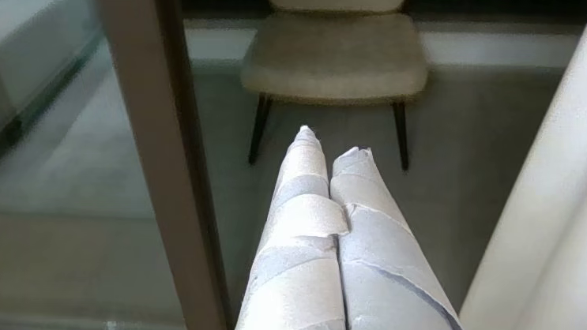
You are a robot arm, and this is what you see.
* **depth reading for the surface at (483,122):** 2.05 metres
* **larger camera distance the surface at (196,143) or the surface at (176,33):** the surface at (196,143)
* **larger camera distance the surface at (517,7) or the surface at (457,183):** the surface at (517,7)
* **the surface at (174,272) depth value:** 1.03 metres
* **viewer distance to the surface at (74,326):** 1.23 metres
